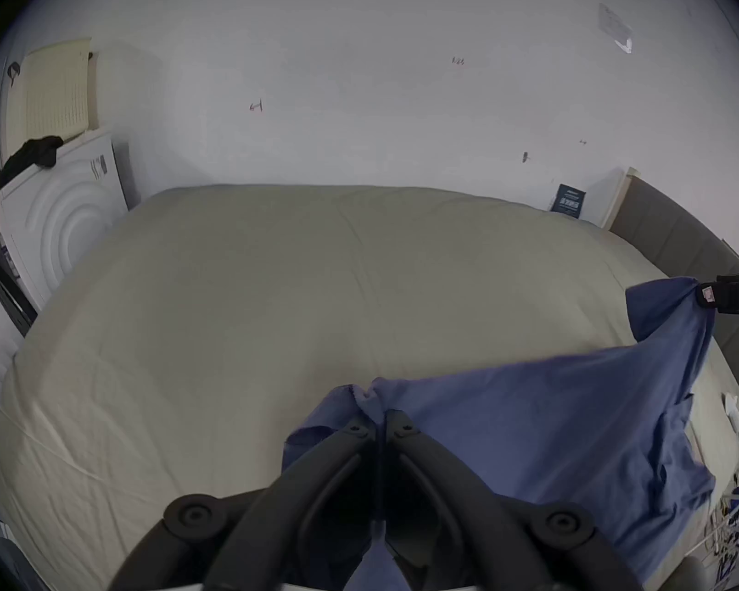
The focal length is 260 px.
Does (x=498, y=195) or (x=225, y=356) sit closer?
(x=225, y=356)

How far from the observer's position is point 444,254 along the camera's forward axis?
0.493 meters

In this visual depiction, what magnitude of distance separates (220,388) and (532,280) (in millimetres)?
557

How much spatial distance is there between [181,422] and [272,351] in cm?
14.3

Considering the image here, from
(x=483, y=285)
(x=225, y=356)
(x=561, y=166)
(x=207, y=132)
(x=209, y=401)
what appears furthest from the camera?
(x=561, y=166)

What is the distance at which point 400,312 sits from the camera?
0.365m

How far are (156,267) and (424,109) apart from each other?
86.9 centimetres

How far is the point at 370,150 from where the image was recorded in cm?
79.9

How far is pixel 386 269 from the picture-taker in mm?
441

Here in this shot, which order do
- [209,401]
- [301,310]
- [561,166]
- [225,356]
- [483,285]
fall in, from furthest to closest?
[561,166] > [483,285] > [301,310] > [225,356] > [209,401]

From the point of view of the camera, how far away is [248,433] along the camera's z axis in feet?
0.736

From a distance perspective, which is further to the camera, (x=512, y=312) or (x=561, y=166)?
(x=561, y=166)

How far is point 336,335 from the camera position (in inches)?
12.90

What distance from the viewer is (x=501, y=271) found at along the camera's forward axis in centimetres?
46.9

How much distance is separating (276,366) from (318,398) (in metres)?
0.067

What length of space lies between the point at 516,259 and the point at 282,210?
56.2cm

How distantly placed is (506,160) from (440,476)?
106.0 cm

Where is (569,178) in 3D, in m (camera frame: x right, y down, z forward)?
(0.853, -0.518, 0.828)

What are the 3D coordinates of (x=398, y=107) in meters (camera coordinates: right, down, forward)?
(0.086, -0.615, 0.702)

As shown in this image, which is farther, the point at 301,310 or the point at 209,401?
the point at 301,310

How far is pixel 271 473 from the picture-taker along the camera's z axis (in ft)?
0.649

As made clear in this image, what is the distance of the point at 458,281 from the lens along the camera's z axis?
16.96 inches

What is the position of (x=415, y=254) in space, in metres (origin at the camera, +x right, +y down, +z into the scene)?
(0.087, -0.078, 0.485)
